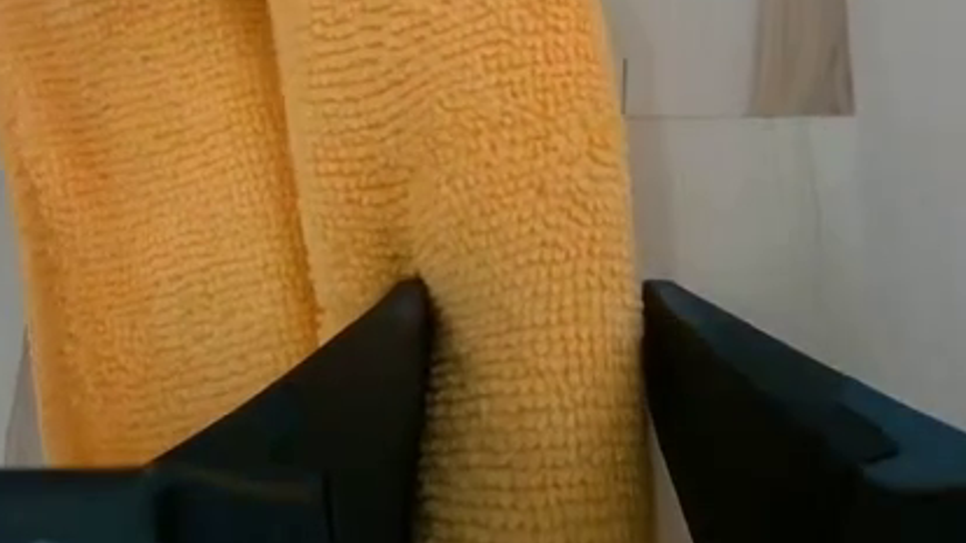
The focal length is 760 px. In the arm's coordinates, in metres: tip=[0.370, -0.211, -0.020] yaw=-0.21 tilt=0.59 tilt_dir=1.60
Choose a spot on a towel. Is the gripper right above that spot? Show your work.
Towel: at (274, 1)
Where the gripper would land: (529, 320)
Gap right in the picture: about -0.041 m
Gap up in the picture: about 0.054 m
Picture right, in the arm's axes = (cos(yaw), sin(yaw)) = (cos(-0.21), sin(-0.21)) = (0.978, -0.208)
Picture up, in the arm's axes = (-sin(yaw), cos(yaw)) = (0.208, 0.978)
Move = gap right * picture right + gap up * picture up = -0.041 * (0.978, -0.208) + 0.054 * (0.208, 0.978) = (-0.029, 0.061) m
Goal = tip + move = (0.370, -0.211) + (-0.029, 0.061) = (0.341, -0.150) m
Length of the move = sqrt((-0.029)^2 + 0.061^2) = 0.068 m
Lined up (within 0.02 m)? 0.068 >= 0.02, so no
